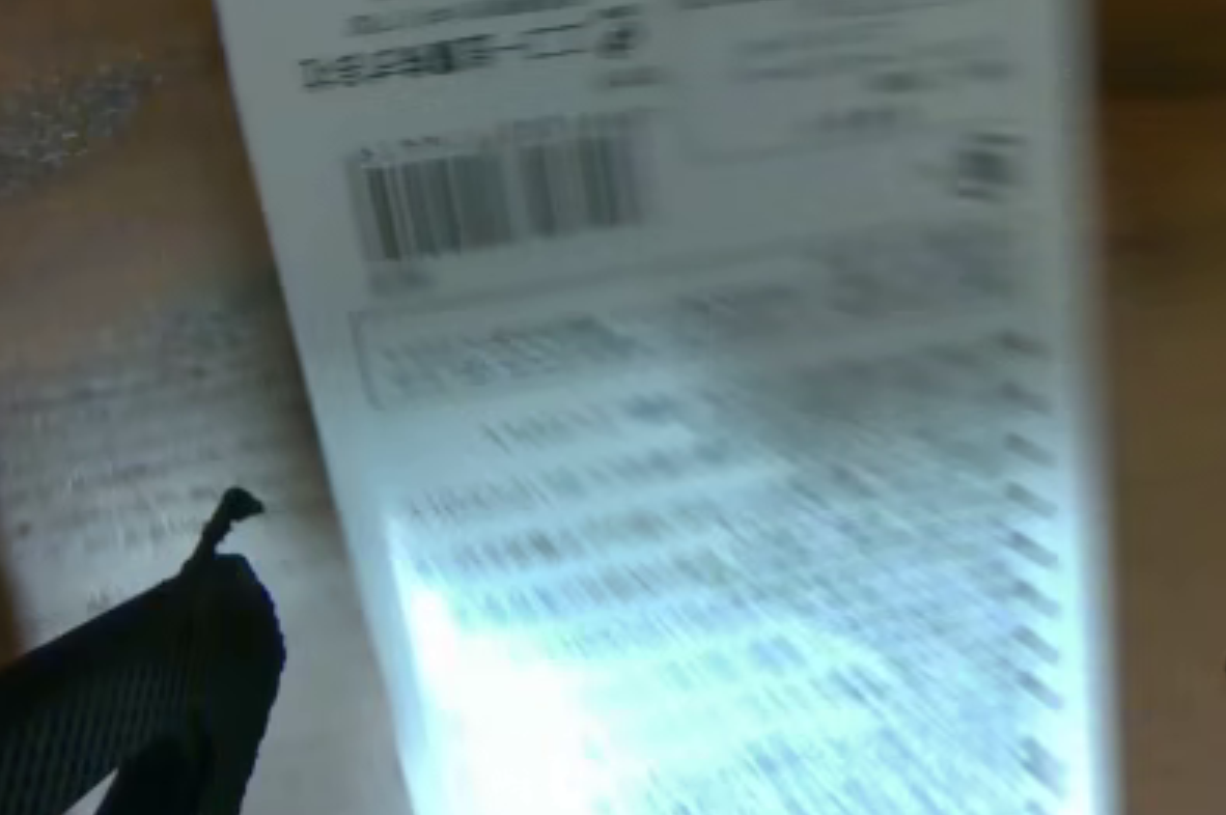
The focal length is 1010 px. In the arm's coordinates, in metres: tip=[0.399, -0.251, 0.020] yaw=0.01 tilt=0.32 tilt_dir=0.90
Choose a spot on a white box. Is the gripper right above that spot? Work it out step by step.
White box: pixel (695, 337)
Where the gripper would land: (734, 604)
Error right in the image ≈ -0.004 m
Error up in the image ≈ 0.028 m
Image right, in the arm's axes = (cos(yaw), sin(yaw)) = (cos(0.01), sin(0.01)) = (1.000, 0.010)
Image up, in the arm's axes = (-sin(yaw), cos(yaw)) = (-0.010, 1.000)
Move = error right · image right + error up · image up = -0.004 · (1.000, 0.010) + 0.028 · (-0.010, 1.000) = (-0.004, 0.028) m
New position = tip + move = (0.399, -0.251) + (-0.004, 0.028) = (0.395, -0.223) m
Length of the move = √((-0.004)² + 0.028²) = 0.028 m
Lined up (within 0.02 m)? 0.028 ≥ 0.02, so no
